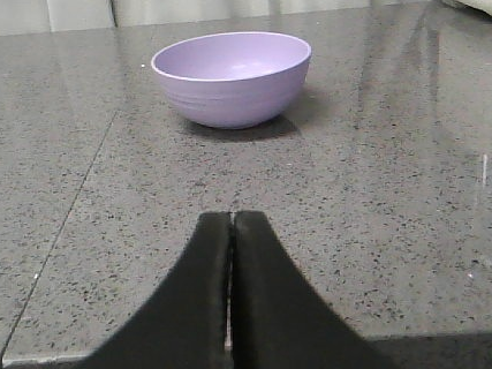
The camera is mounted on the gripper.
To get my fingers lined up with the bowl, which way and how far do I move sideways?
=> 19 millimeters left
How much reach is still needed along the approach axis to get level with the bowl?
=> around 412 millimeters
